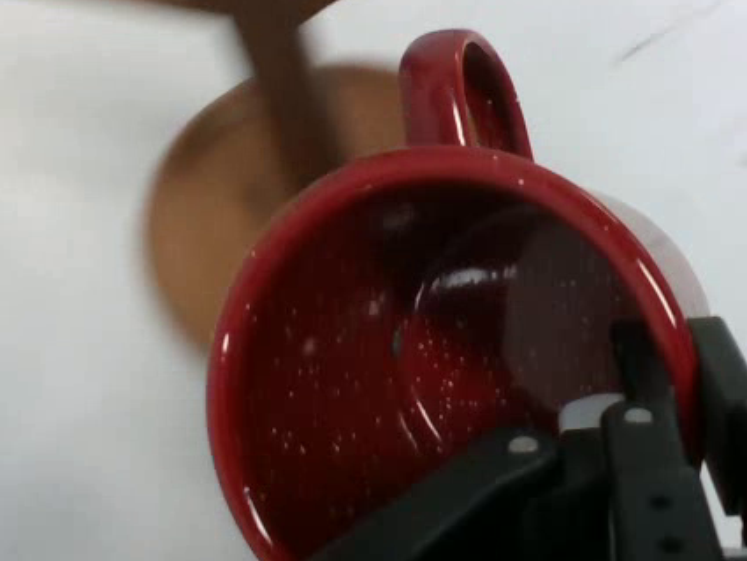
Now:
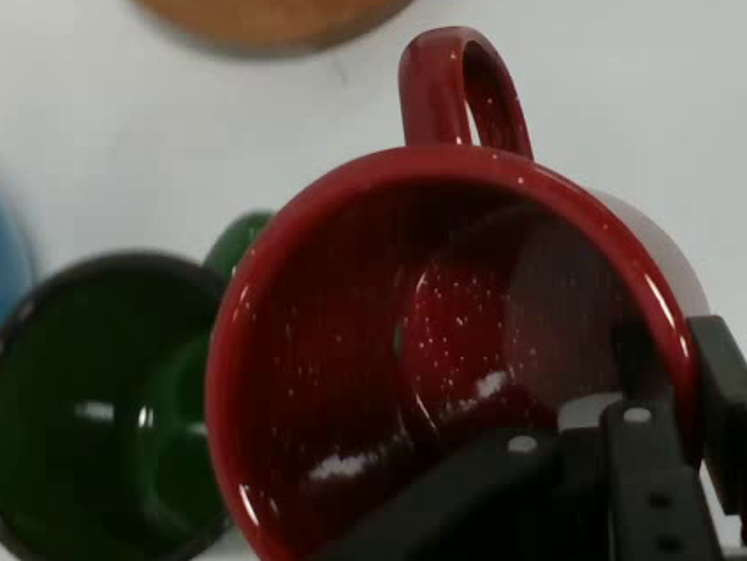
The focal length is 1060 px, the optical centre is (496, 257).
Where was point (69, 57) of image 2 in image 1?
[60, 327]
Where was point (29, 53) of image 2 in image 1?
[23, 309]
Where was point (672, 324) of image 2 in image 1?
moved
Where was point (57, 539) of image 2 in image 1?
out of view
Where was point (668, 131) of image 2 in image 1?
out of view
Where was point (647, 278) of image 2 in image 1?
moved
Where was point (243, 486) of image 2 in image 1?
moved
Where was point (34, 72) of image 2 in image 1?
[20, 330]
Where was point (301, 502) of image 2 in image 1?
moved
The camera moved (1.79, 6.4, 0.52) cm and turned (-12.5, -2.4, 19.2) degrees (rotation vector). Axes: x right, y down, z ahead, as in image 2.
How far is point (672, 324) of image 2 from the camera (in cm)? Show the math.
Same point in image 1: it moved, so can't triangulate
Estimated depth: about 17.8 cm
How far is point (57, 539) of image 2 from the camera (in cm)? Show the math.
Same point in image 1: out of view, so can't triangulate
Estimated depth: about 27.9 cm
